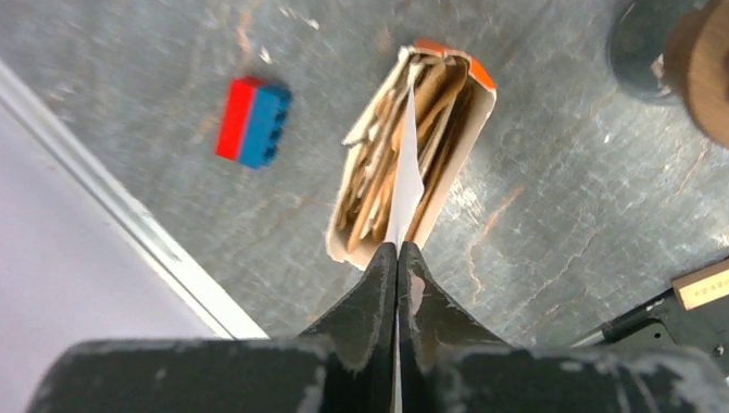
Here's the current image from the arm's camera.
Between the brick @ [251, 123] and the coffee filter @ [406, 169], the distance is 230mm.
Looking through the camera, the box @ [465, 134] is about 259mm away.
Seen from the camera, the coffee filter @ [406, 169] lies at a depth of 174mm.
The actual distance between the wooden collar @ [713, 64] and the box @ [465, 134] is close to 127mm.
